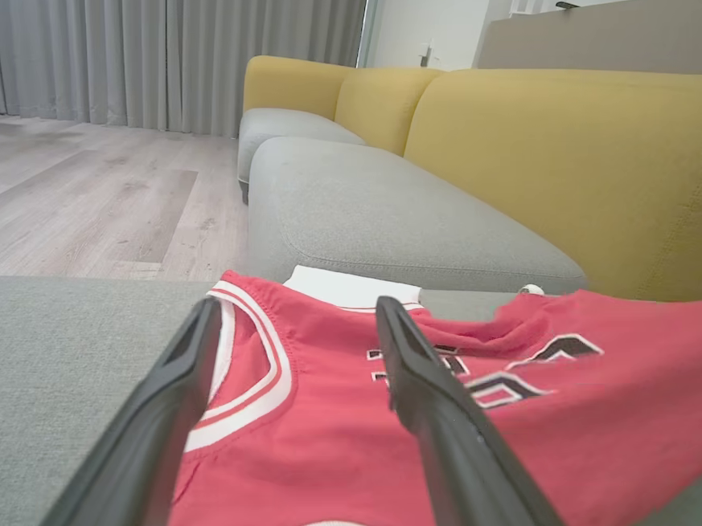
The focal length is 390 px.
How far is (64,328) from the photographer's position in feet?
0.875

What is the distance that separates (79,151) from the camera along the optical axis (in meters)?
2.131

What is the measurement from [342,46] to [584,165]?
118.82 inches

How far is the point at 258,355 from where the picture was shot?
263 mm

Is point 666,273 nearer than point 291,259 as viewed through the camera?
No

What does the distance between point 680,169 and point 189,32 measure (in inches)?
131.40

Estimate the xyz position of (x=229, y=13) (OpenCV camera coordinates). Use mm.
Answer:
(-939, -1952, 2996)

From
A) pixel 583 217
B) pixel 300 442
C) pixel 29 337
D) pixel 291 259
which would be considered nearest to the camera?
pixel 300 442

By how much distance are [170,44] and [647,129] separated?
10.834 feet

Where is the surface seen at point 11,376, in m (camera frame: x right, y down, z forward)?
(-0.213, 0.071, 0.215)

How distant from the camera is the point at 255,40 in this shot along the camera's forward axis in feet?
10.252

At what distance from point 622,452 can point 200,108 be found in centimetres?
359.1

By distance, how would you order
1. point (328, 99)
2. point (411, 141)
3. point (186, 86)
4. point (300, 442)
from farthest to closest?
point (186, 86), point (328, 99), point (411, 141), point (300, 442)

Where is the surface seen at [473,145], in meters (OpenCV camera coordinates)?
(0.346, -0.336, 1.193)

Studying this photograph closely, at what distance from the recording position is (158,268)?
1.097m

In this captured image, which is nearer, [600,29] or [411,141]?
[600,29]

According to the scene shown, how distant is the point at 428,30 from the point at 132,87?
230.9 centimetres

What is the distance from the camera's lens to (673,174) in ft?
2.221

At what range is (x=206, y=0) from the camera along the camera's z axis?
9.551 feet

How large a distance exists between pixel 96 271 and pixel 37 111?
2.868m

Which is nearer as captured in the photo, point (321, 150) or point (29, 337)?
point (29, 337)

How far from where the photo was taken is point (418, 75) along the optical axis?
1667 millimetres

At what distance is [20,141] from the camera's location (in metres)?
2.130
